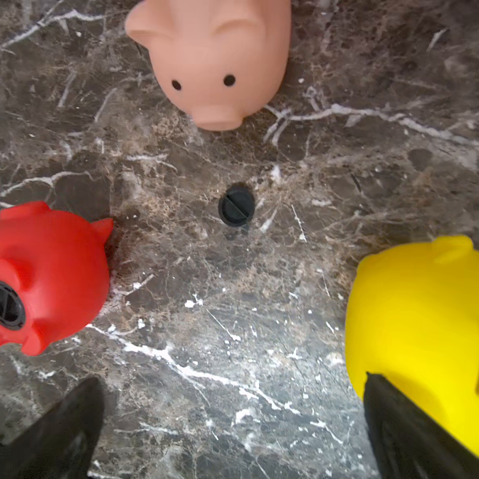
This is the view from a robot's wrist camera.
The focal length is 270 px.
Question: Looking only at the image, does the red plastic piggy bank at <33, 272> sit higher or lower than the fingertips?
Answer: Higher.

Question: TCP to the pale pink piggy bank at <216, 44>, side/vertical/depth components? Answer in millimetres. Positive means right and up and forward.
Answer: (-11, 112, 122)

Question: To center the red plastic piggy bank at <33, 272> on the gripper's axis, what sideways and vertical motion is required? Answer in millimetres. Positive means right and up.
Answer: (-159, -29)

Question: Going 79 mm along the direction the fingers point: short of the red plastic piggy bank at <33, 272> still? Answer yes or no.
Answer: Yes.

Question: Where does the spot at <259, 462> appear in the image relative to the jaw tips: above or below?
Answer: Below.

